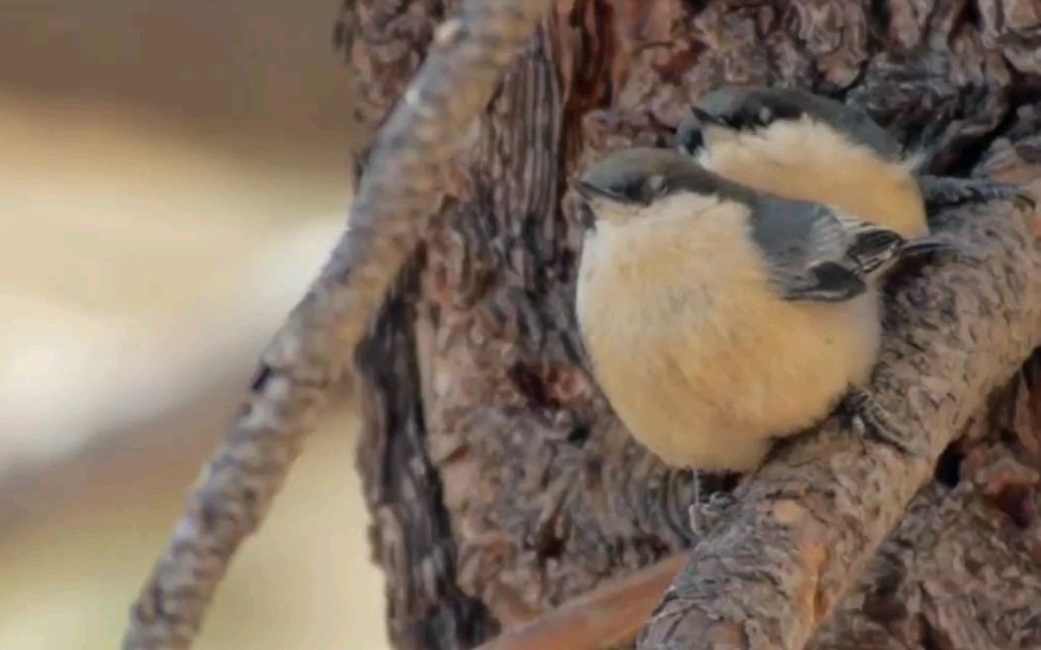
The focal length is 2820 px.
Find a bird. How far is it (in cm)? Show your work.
Position in the image: (728, 309)
Edge pixels: (572, 187), (918, 450)
Size in the image = √((918 - 572)² + (450 - 187)²) = 435 px
Physical size ≈ 8.0 cm
Depth = focal length · physical size / size in the image = 2820 · 8.0 / 435 = 51.9 cm
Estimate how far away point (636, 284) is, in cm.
52.0
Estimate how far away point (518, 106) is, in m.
0.626
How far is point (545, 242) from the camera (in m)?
0.626
